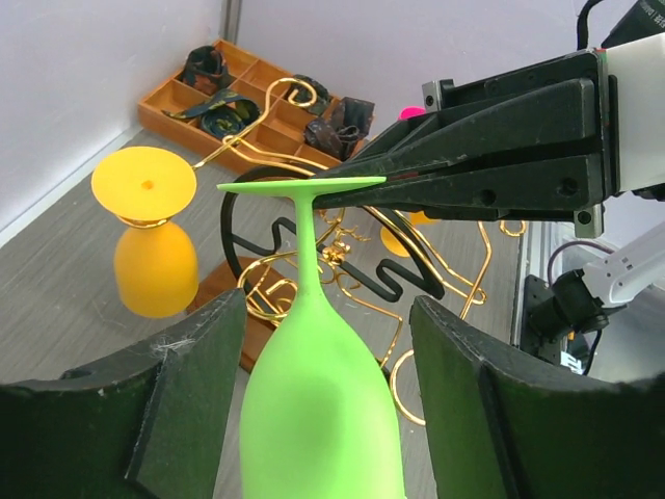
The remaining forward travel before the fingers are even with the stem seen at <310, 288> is 1 in.
